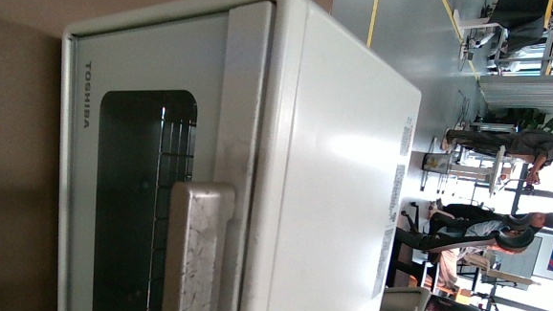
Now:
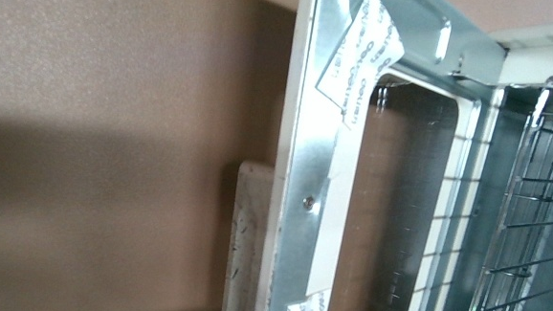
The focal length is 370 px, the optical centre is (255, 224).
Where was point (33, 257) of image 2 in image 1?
out of view
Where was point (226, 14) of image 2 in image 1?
out of view
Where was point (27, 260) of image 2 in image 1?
out of view
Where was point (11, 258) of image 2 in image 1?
out of view
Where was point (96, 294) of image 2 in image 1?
out of view
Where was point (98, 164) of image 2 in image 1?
out of view
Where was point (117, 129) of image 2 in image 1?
out of view
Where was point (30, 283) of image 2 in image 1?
out of view
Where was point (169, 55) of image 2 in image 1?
out of view
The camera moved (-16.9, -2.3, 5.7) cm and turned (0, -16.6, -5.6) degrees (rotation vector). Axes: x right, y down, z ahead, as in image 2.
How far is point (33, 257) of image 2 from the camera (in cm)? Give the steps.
Match in image 1: out of view, so can't triangulate
Depth by eye ≈ 13.1 cm
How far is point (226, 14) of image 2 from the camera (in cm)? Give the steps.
Match in image 1: out of view, so can't triangulate
Depth by eye ≈ 14.9 cm
